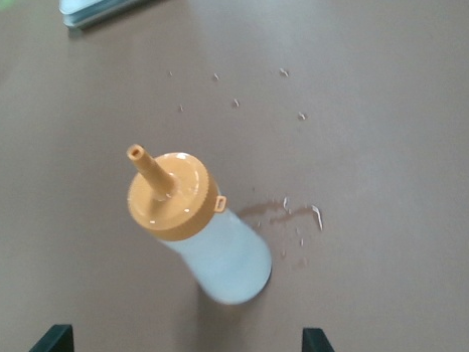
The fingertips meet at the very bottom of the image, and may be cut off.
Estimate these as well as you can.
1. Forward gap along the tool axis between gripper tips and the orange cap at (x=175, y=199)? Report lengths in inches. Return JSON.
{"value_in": 2.5}
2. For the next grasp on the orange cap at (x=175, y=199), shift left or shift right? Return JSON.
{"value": "left"}
